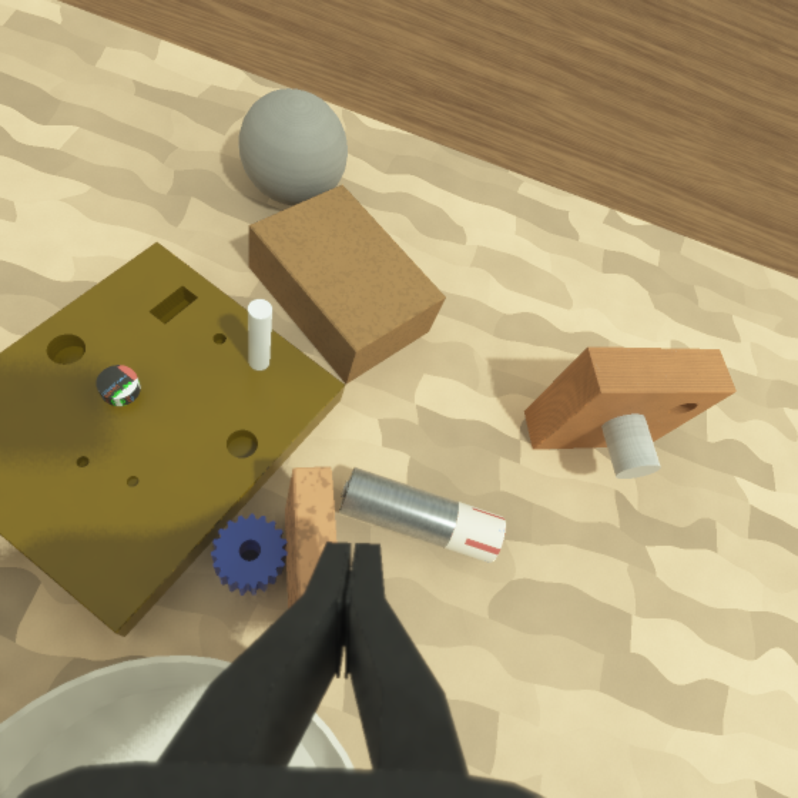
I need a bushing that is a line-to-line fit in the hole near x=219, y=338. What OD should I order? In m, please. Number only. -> 0.006
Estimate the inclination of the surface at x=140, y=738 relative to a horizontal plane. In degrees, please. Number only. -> 0
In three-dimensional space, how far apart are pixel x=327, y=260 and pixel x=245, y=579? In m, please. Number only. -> 0.147
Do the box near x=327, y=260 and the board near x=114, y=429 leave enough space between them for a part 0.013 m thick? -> no
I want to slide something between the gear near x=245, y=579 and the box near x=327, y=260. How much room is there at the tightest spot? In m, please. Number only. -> 0.079
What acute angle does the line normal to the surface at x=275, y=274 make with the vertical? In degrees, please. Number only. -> 90
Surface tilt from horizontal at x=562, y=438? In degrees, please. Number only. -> 90
